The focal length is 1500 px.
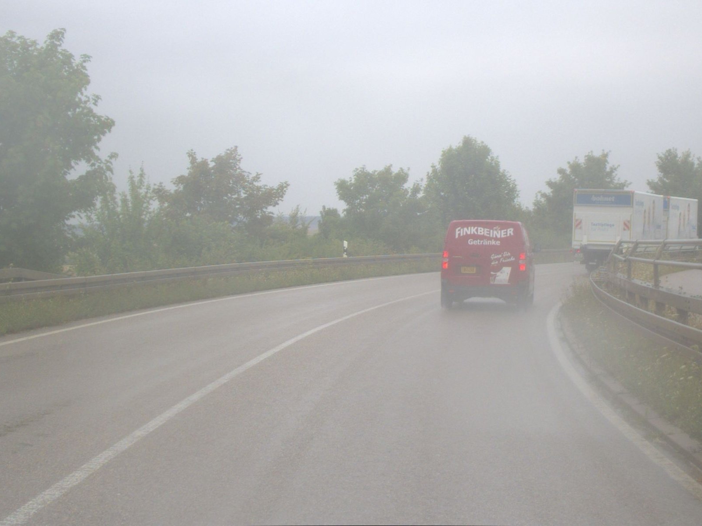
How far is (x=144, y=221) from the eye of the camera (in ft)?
150

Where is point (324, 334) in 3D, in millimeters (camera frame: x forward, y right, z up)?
(23052, -413, -1091)

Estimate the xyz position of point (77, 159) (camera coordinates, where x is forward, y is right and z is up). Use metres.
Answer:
(33.19, -6.02, 2.27)

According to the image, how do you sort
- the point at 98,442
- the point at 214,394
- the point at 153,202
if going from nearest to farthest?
the point at 98,442, the point at 214,394, the point at 153,202

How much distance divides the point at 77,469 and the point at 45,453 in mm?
871

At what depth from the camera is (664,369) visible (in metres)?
15.3

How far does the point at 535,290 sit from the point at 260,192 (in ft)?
72.4

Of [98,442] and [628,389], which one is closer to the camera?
[98,442]

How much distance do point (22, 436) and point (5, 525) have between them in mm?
3559

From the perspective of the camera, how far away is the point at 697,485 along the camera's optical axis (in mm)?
9460

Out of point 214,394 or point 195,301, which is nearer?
point 214,394

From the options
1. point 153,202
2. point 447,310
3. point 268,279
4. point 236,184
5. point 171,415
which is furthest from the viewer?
point 236,184

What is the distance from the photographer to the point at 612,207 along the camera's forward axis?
62.2 meters

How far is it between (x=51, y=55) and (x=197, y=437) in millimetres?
23934

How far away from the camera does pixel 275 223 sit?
5203 cm

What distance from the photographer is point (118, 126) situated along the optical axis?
32976 mm

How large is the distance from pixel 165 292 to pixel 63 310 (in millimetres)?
6524

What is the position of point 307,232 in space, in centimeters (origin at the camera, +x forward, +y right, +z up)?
(6553, -191, 134)

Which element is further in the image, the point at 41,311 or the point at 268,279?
the point at 268,279

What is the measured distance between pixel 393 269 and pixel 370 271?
300 cm

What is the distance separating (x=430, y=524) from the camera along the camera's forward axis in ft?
26.1

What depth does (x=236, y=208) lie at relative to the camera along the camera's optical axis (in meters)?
50.2

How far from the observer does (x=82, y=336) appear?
21633 millimetres
